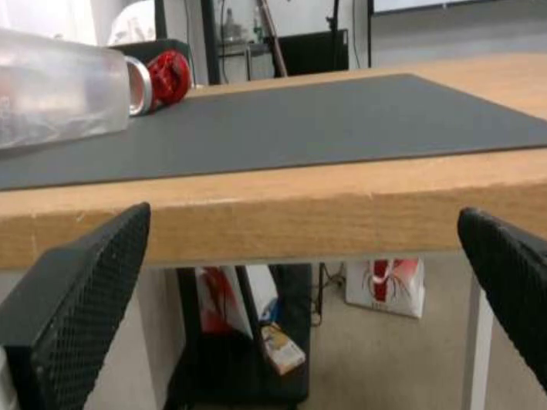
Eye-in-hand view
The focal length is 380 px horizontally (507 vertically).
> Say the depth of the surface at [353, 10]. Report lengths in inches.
103.7 inches.
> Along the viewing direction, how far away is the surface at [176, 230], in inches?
6.0 inches.
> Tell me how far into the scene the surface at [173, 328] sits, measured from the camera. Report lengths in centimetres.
117.5 centimetres.
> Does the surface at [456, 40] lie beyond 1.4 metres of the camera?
Yep.
